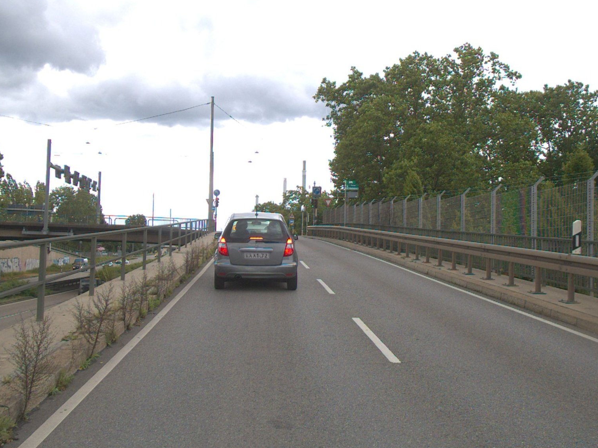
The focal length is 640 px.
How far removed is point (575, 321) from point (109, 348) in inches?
270

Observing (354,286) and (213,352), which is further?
(354,286)

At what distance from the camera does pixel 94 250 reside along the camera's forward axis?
10.5 metres

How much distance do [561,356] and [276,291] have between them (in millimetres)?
6721

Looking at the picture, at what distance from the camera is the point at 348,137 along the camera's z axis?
47882mm

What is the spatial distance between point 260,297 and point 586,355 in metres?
6.29

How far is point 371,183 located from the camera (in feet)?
145

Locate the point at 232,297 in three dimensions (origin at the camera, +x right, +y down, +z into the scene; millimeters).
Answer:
(-1276, 1340, 12114)

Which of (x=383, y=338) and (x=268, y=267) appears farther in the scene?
(x=268, y=267)

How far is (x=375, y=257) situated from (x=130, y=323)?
56.0 ft

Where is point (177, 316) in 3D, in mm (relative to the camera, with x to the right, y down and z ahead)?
(-1873, 1363, 9763)

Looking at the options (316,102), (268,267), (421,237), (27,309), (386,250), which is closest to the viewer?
(268,267)

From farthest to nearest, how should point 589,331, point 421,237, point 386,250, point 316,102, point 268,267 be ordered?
point 316,102
point 386,250
point 421,237
point 268,267
point 589,331

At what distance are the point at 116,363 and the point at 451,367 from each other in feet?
11.6

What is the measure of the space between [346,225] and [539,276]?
89.5 ft

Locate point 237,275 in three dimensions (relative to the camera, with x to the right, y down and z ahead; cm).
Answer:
(-124, 99, 1282)

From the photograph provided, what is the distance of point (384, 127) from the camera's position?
42178 millimetres

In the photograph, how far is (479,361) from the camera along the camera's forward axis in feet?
23.5

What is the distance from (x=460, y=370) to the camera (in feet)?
22.0

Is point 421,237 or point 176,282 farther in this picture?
point 421,237

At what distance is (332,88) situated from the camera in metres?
51.5

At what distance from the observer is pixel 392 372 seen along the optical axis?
654 cm

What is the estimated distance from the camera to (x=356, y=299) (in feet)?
40.6
